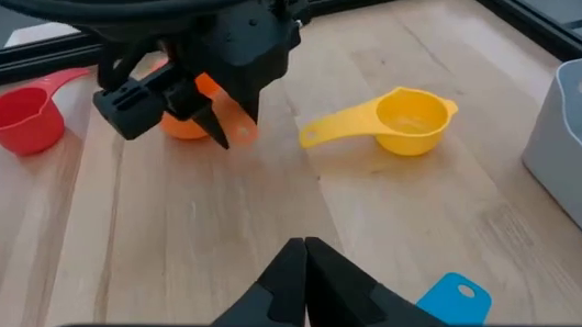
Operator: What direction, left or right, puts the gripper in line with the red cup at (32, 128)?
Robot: left
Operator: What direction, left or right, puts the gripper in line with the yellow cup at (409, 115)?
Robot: right
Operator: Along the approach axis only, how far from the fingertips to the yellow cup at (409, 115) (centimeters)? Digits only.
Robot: 24.8
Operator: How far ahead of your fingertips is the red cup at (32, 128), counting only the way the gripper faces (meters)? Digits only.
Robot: 0.273
